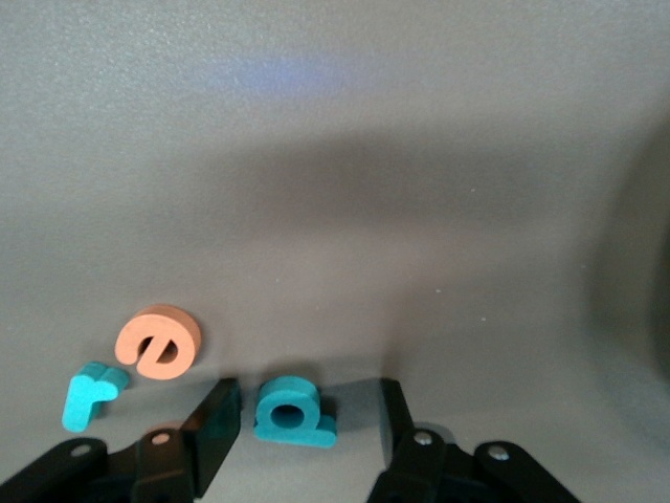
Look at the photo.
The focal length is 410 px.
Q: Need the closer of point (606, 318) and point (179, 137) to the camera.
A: Point (179, 137) is closest.
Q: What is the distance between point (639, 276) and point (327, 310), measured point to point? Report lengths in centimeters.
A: About 11.2 cm, straight-line.
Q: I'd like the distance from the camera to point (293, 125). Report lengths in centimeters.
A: The depth is 12.3 cm.
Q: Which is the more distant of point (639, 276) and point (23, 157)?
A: Point (639, 276).
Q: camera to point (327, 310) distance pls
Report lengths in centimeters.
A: Close to 14.3 cm.
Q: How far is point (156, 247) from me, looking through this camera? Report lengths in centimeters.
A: It's 13.3 cm away.
